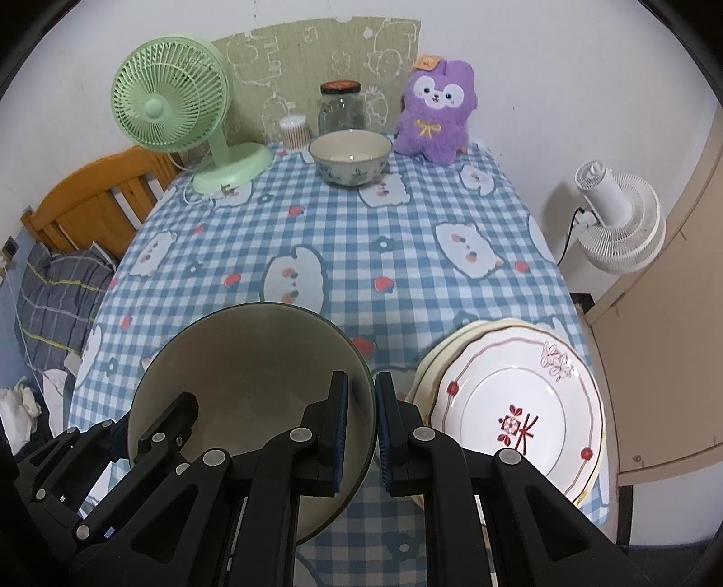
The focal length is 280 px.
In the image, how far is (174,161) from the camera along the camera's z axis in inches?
19.44

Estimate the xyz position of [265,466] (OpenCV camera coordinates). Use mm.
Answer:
(-26, 43, 64)

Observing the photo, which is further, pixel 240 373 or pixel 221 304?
pixel 221 304

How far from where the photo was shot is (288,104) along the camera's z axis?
0.45 m

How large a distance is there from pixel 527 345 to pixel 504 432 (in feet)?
0.27

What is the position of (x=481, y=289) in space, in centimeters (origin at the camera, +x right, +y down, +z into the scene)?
(14.4, -2.4, 30.7)

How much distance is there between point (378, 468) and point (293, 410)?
114mm

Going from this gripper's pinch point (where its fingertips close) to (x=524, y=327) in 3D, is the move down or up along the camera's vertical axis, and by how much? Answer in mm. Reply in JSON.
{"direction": "up", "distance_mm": 21}

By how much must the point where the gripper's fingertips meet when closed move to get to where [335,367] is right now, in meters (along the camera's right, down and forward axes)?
(-0.013, -0.008, 0.004)

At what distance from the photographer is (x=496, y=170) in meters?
0.45

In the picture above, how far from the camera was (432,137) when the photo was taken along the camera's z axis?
1.354 ft

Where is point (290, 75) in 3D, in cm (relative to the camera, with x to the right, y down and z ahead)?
(-13.6, -46.4, 39.1)

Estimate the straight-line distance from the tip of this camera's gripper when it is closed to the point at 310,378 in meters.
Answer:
0.03

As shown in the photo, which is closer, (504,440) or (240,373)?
(240,373)

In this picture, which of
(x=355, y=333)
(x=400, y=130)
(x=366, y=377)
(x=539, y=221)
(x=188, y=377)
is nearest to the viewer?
(x=366, y=377)

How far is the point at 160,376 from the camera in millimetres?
123

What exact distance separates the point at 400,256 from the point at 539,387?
220mm

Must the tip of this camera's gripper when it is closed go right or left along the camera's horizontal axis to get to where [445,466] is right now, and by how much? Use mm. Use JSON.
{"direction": "right", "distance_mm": 22}

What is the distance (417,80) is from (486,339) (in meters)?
0.46

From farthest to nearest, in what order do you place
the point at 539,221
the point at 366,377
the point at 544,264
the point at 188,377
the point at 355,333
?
the point at 539,221, the point at 544,264, the point at 355,333, the point at 188,377, the point at 366,377

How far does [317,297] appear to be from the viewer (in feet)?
1.01

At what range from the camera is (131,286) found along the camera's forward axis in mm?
324

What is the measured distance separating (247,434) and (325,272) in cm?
21.7

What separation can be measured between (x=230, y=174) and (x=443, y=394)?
49.1 centimetres

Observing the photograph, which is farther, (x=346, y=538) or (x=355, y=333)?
(x=355, y=333)

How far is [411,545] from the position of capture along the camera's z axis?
0.572 feet

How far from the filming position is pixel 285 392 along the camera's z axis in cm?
15.7
